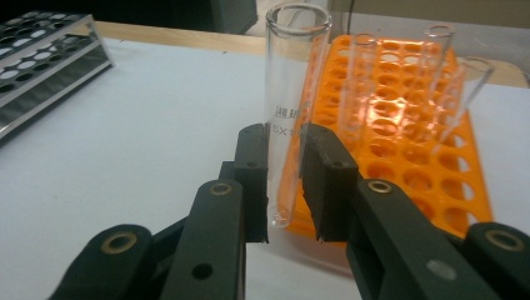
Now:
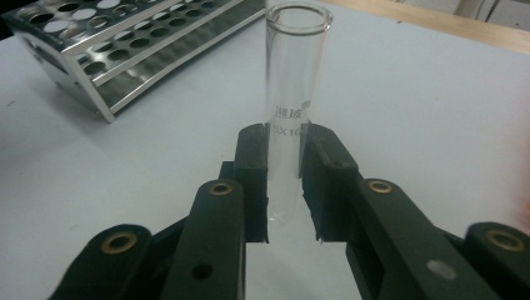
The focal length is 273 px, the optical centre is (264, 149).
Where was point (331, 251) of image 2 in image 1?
hidden
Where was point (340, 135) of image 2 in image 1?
[161, 154]
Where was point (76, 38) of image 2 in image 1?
out of view
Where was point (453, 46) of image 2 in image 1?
[261, 65]
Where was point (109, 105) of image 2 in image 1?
out of view
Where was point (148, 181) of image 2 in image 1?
out of view
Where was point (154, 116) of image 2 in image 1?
out of view
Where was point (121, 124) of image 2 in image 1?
out of view
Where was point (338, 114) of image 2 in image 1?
[162, 138]
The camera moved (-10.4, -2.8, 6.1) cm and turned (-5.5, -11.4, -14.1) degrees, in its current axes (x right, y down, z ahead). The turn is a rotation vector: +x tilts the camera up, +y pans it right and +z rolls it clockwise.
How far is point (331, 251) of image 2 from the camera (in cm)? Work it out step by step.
Match in image 1: hidden, so can't triangulate
Depth: about 16.4 cm
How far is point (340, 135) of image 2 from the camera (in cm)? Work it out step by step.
Match in image 1: (161, 154)
Lens distortion: small
With the camera's turn undone = (161, 154) rotated by (5.5, 11.4, 14.1) degrees = (223, 111)
Parallax in x = 223 - 340 = -117 px
Pixels from centre = 223 - 264 = -41 px
Depth = (focal length * move right - pixels from centre * move ahead) / parallax = (273 * (-10.4) - (-41) * 6.1) / (-117) = (-2839.2 - (-250.1)) / (-117) = -2589.1 / (-117) = 22.1 cm
